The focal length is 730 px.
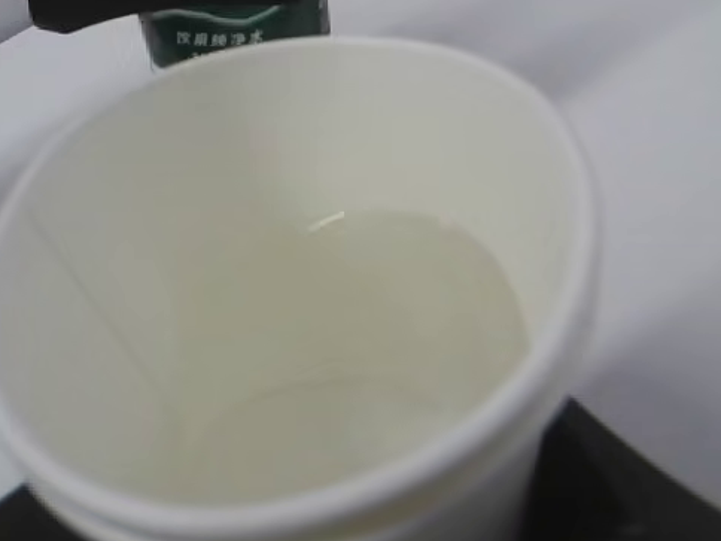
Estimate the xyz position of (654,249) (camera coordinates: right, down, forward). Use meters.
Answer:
(0.095, -0.007, 0.238)

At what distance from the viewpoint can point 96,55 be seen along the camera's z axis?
1.669 feet

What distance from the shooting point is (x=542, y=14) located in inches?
14.38

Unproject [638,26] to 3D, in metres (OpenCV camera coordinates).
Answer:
(0.124, -0.110, 0.330)

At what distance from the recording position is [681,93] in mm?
288

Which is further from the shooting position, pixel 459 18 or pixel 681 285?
pixel 459 18

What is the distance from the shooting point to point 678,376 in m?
0.205

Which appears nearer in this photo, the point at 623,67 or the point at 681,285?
the point at 681,285

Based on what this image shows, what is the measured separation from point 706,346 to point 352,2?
0.324 meters

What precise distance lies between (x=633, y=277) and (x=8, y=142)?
38.8 cm

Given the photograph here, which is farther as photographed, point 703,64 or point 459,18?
point 459,18

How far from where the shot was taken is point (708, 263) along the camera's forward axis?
227mm

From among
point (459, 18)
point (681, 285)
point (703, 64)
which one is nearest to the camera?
point (681, 285)

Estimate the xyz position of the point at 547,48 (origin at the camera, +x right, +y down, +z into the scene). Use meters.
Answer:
(0.087, -0.104, 0.342)

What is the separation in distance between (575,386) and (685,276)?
0.169 feet

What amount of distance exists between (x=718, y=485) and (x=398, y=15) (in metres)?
0.315

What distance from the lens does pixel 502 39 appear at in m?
0.361

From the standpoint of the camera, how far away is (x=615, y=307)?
8.94 inches

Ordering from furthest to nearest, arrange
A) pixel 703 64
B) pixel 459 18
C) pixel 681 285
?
1. pixel 459 18
2. pixel 703 64
3. pixel 681 285

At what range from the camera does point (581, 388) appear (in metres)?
0.211

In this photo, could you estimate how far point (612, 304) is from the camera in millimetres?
228

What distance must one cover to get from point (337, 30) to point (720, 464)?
32.6 cm
